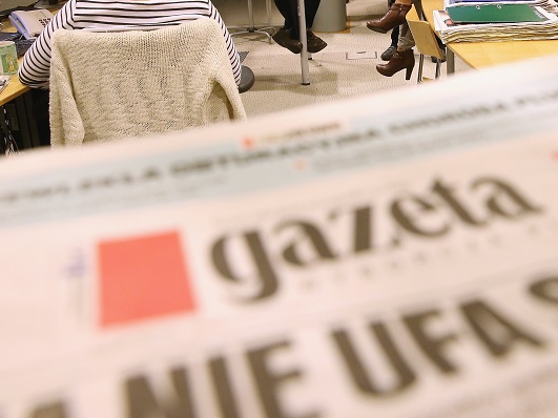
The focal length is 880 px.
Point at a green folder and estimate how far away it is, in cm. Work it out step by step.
Location: (495, 14)
Endpoints: (447, 12), (544, 17)
Size in the image = sqrt((544 - 447)**2 + (17 - 12)**2) = 97 px
Real size ~ 32.7 cm
Depth = focal length * real size / size in the image = 880 * 32.7 / 97 = 296.7 cm
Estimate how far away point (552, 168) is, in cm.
111.5
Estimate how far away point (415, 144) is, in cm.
113.6
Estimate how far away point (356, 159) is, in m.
1.12
